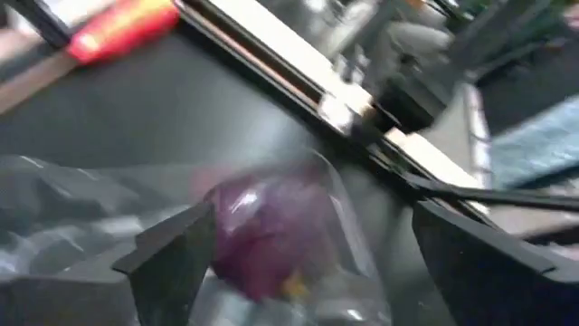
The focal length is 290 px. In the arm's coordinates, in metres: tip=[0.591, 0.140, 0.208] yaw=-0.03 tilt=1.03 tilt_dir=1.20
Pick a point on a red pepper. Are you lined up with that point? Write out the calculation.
Red pepper: pixel (137, 19)
Spot straight below the gripper: (191, 301)
Error right in the image ≈ -0.126 m
Error up in the image ≈ 0.286 m
Image right, in the arm's axes = (cos(yaw), sin(yaw)) = (cos(-0.03), sin(-0.03)) = (1.000, -0.030)
Image up, in the arm's axes = (-sin(yaw), cos(yaw)) = (0.030, 1.000)
Move = error right · image right + error up · image up = -0.126 · (1.000, -0.030) + 0.286 · (0.030, 1.000) = (-0.117, 0.290) m
Target = tip + move = (0.591, 0.140) + (-0.117, 0.290) = (0.474, 0.430) m
Length of the move = √((-0.117)² + 0.290²) = 0.313 m
Lined up (within 0.02 m)? 0.313 ≥ 0.02, so no
